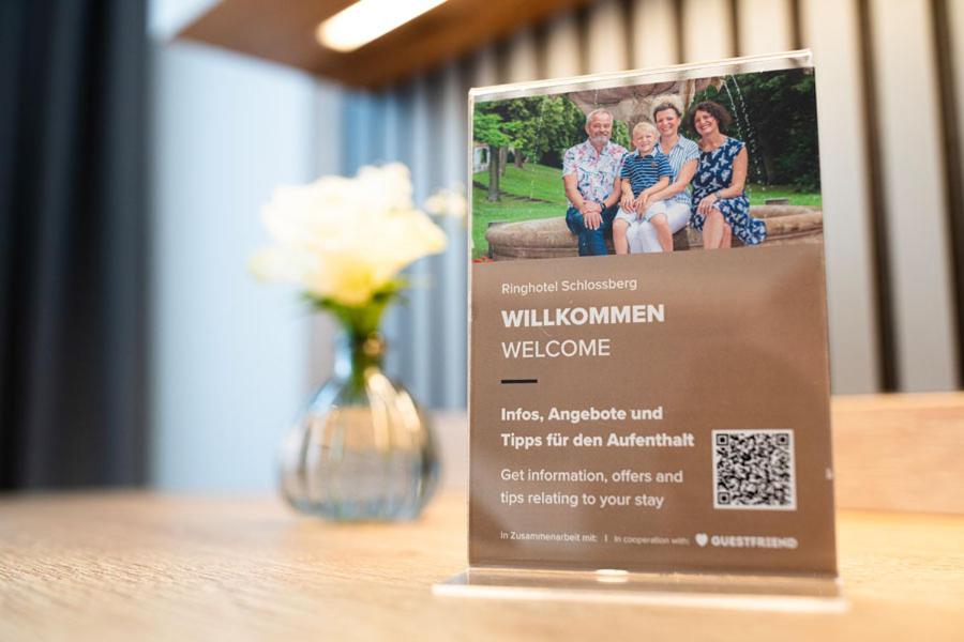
Input: quick check: the clear glass vase at [360, 443] or the welcome sign card closer to cam?
Output: The welcome sign card, it seems.
Input: Could you estimate how far the sign holder base is from the camera? Roughly is fine.
Output: Roughly 46 centimeters.
Input: the depth at point [894, 334]? Roughly is fine.
Output: Roughly 97 centimeters from the viewpoint.
Input: Report the depth value at point [729, 148]. Roughly is fine.
Output: That's 49 centimeters.
Input: Distance of point [648, 187] from the lens? Roughly is fine.
Output: 50 centimeters from the camera.
Input: What distance separates point [609, 292] from the camera? Roughly is fine.
Output: That's 50 centimeters.
